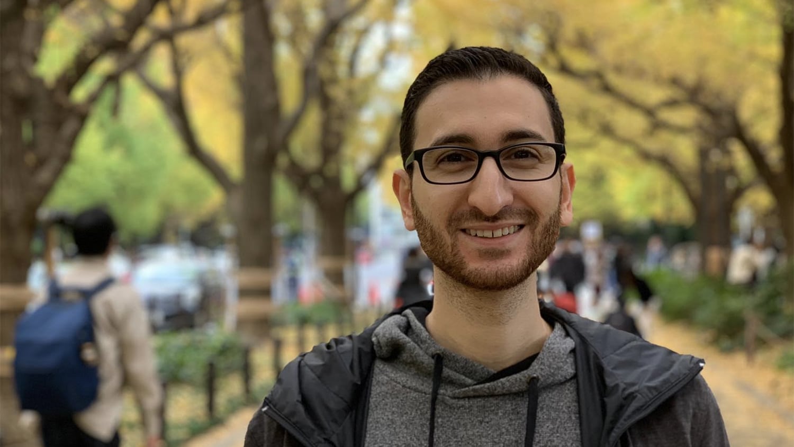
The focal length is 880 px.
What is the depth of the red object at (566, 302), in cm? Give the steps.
Endpoints: (553, 302), (576, 302)
Real span ≈ 24.8 cm
Span in the image = 576 - 553 = 23 px
Depth = focal length · real span / span in the image = 880 · 24.8 / 23 = 948.9 cm
